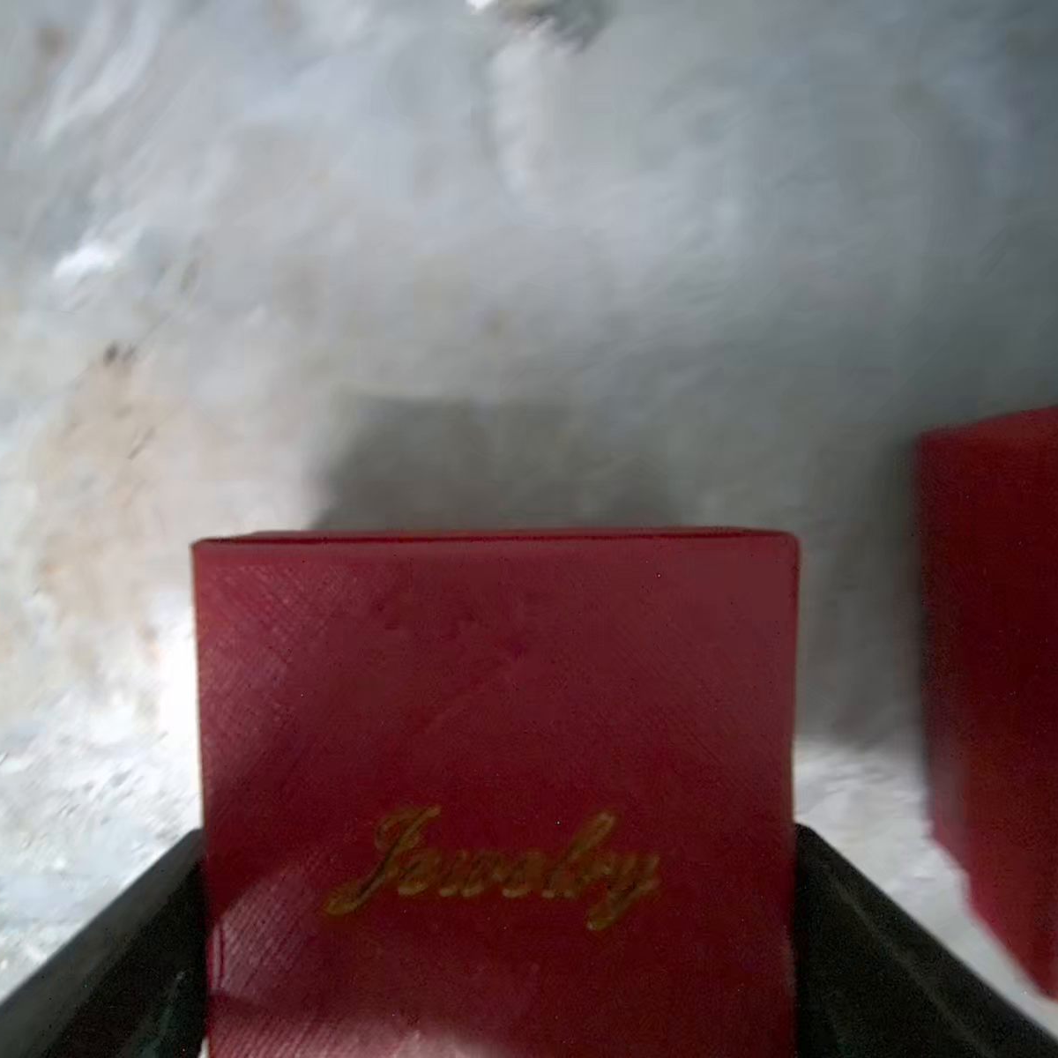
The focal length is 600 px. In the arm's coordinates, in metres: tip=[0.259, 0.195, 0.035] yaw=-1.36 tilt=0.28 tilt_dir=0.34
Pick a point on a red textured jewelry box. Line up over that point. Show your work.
Red textured jewelry box: pixel (496, 721)
Spot straight below the gripper: (489, 862)
Gap right in the image: about 0.001 m
Gap up in the image: about 0.032 m
Image right, in the arm's axes = (cos(yaw), sin(yaw)) = (cos(-1.36), sin(-1.36)) = (0.209, -0.978)
Image up, in the arm's axes = (-sin(yaw), cos(yaw)) = (0.978, 0.209)
Move = gap right * image right + gap up * image up = 0.001 * (0.209, -0.978) + 0.032 * (0.978, 0.209) = (0.032, 0.006) m
Target = tip + move = (0.259, 0.195) + (0.032, 0.006) = (0.291, 0.201) m
Distance to move = sqrt(0.032^2 + 0.006^2) = 0.033 m
Lined up already (within 0.02 m)? 0.033 >= 0.02, so no
